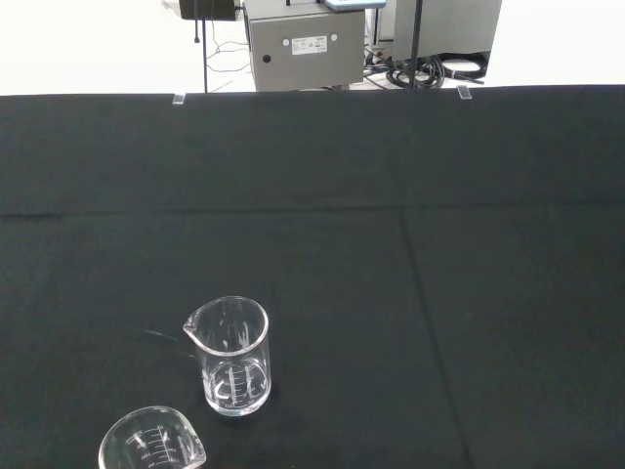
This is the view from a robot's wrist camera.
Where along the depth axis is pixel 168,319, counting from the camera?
65.4 cm

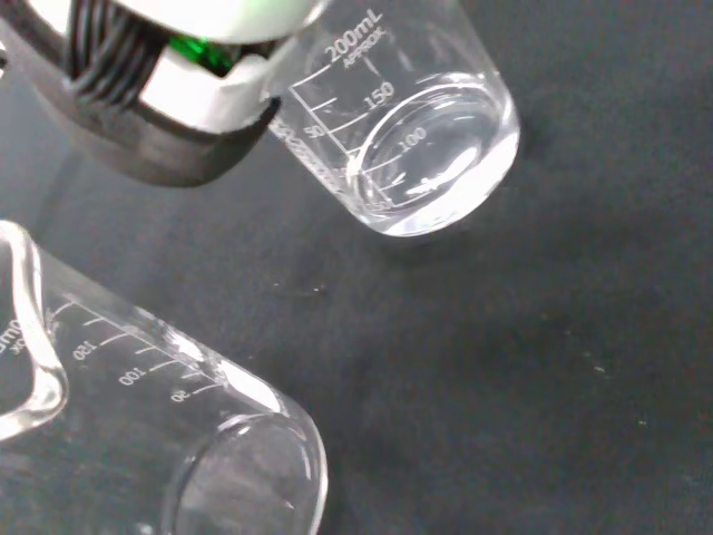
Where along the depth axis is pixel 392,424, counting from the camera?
18.6 cm

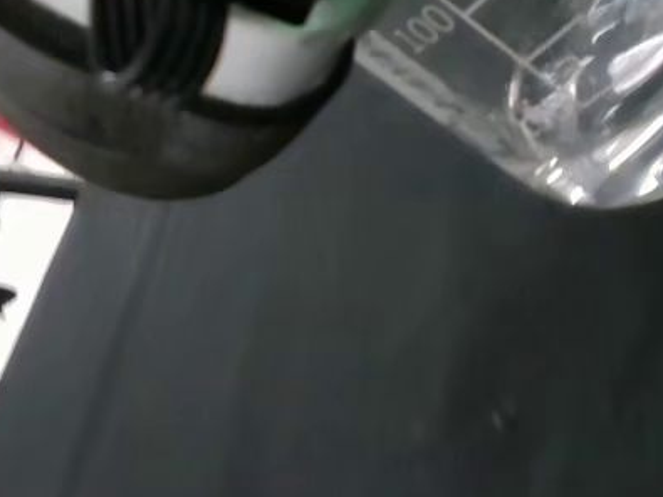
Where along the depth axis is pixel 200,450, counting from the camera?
24.5 cm

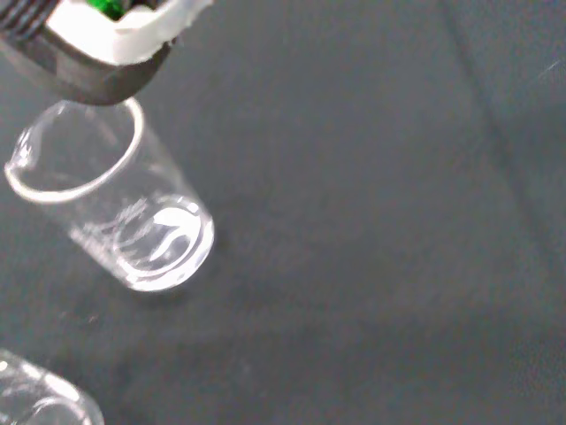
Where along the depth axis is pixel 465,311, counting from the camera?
26.2 cm

